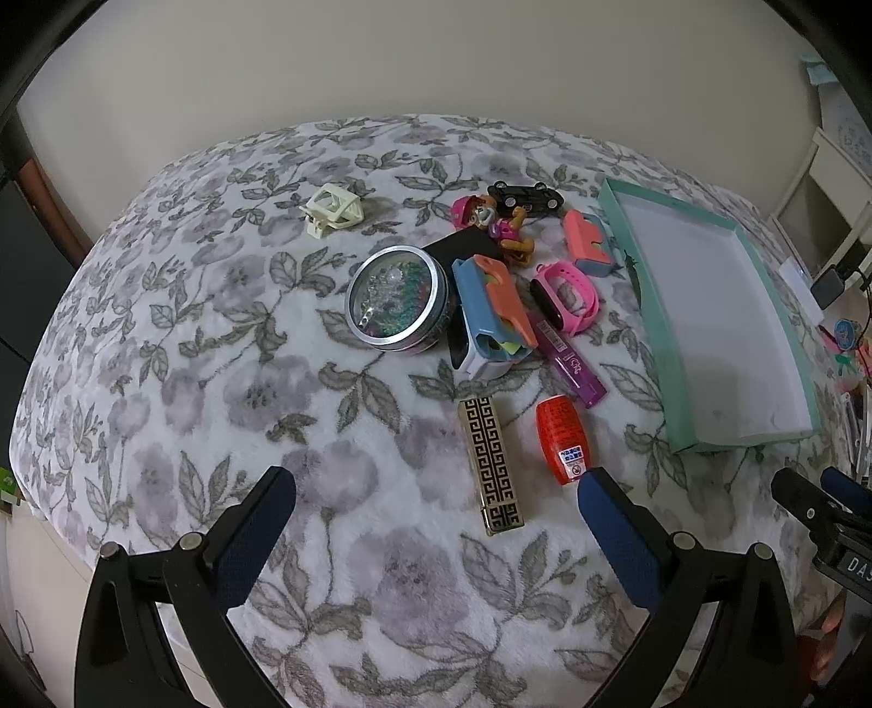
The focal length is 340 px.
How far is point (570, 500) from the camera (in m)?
0.182
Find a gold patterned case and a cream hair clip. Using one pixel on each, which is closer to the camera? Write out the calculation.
Gold patterned case: pixel (492, 464), depth ≈ 18.0 cm
Cream hair clip: pixel (333, 210), depth ≈ 27.0 cm
Comparison: 18.0 < 27.0
Closer: gold patterned case
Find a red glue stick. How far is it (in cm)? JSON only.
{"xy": [562, 437], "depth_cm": 18.2}
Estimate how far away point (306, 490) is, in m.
0.186
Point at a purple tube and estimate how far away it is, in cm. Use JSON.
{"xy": [570, 365], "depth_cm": 21.0}
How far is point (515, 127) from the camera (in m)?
0.390
